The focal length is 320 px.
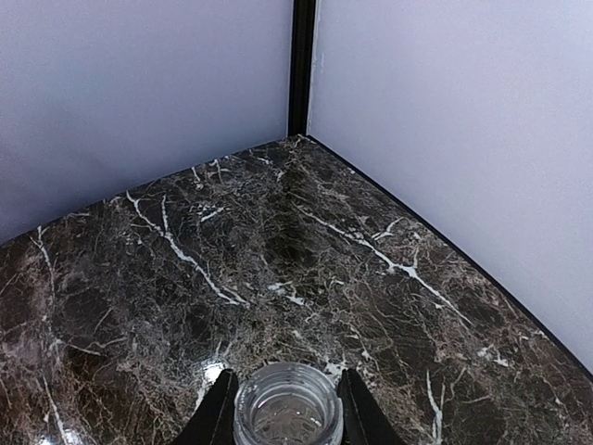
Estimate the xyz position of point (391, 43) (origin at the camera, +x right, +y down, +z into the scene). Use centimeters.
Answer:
(15.2, -26.3, 39.7)

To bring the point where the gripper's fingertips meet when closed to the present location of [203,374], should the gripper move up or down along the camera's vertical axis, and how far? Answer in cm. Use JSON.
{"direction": "down", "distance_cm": 9.1}

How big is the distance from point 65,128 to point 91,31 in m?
0.151

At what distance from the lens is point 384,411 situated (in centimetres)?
24.9

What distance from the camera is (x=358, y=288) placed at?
1.159 ft

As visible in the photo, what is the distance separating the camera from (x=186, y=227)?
41.3 cm

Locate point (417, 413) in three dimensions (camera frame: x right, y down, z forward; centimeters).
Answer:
(12.3, 17.9, 24.6)

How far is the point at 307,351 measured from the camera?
29.5 centimetres

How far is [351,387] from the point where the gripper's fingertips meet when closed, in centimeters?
2.3

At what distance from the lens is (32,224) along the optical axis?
42.6 cm

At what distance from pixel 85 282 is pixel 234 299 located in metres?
0.193

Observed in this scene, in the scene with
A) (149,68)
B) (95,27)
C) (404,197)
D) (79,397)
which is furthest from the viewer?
(404,197)

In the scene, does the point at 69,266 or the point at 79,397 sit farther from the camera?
the point at 69,266

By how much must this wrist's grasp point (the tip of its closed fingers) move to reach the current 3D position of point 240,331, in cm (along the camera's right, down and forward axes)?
(-4.8, 5.8, 21.5)

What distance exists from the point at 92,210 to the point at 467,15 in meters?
0.588

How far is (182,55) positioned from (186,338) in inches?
16.28

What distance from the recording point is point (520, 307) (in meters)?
0.343

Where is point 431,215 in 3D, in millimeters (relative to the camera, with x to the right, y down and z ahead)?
(223, -12, 458)

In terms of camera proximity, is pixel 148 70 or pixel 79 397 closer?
pixel 79 397

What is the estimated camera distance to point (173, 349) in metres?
0.287

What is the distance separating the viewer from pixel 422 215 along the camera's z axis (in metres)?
0.473

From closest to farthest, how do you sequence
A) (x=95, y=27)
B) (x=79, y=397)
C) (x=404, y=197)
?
1. (x=79, y=397)
2. (x=95, y=27)
3. (x=404, y=197)

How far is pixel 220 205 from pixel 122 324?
0.217 metres

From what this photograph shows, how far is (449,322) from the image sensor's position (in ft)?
1.045

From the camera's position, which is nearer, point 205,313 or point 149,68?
point 205,313

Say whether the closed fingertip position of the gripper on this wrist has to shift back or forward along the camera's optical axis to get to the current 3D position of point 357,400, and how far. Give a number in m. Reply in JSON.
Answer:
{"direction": "back", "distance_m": 0.021}

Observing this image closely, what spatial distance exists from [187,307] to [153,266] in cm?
7.6
